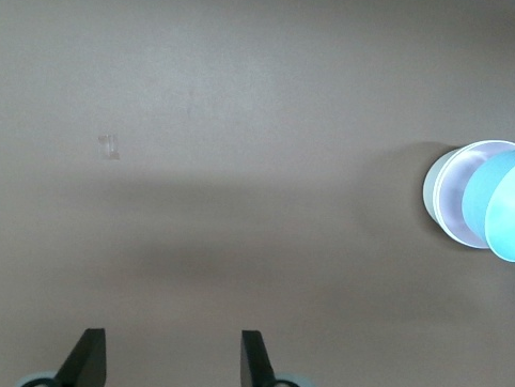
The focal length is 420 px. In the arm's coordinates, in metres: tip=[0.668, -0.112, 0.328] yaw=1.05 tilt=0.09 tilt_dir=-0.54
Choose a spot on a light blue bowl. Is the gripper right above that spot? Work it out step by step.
Light blue bowl: at (500, 194)
Where the gripper would land: (190, 195)
Error right in the picture: about 0.291 m
Error up in the picture: about 0.015 m
Picture right, in the arm's axes = (cos(yaw), sin(yaw)) = (cos(1.05), sin(1.05)) = (0.498, 0.867)
Picture up, in the arm's axes = (-sin(yaw), cos(yaw)) = (-0.867, 0.498)
Move = error right * picture right + error up * picture up = 0.291 * (0.498, 0.867) + 0.015 * (-0.867, 0.498) = (0.132, 0.260) m
Goal = tip + move = (0.668, -0.112) + (0.132, 0.260) = (0.800, 0.148) m
Distance to move = sqrt(0.132^2 + 0.260^2) = 0.292 m
Lined up (within 0.02 m)? 0.292 >= 0.02, so no
